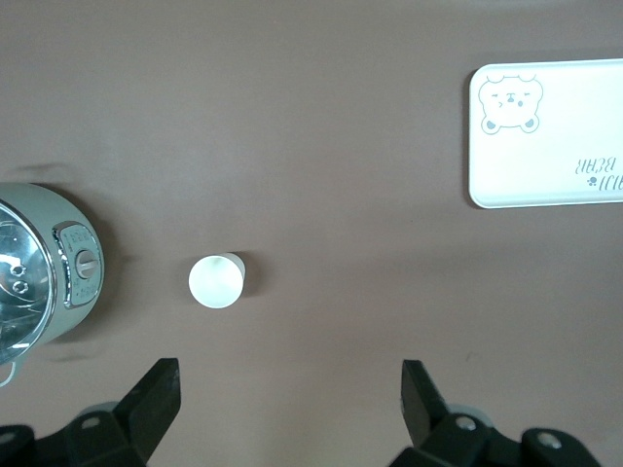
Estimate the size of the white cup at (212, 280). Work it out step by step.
Physical span ≈ 7.8 cm
Opposite edges: (189, 280), (243, 280)
Span in pixels = 243 − 189 = 54 px
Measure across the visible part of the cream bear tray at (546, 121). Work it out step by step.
Physical span ≈ 22.0 cm
Opposite edges: (546, 63), (546, 204)
Span in pixels = 204 − 63 = 141 px
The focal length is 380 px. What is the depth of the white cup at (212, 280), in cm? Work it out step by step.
Depth = focal length × physical span / span in pixels = 380 × 7.8 / 54 = 54.9 cm
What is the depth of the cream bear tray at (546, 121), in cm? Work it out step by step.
Depth = focal length × physical span / span in pixels = 380 × 22.0 / 141 = 59.3 cm
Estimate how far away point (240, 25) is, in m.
0.568
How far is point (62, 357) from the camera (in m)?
0.633
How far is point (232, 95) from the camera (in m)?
0.582
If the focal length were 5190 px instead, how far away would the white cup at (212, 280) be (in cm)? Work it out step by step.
Depth = focal length × physical span / span in pixels = 5190 × 7.8 / 54 = 749.7 cm
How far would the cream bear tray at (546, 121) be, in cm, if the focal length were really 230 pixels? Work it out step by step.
Depth = focal length × physical span / span in pixels = 230 × 22.0 / 141 = 35.9 cm
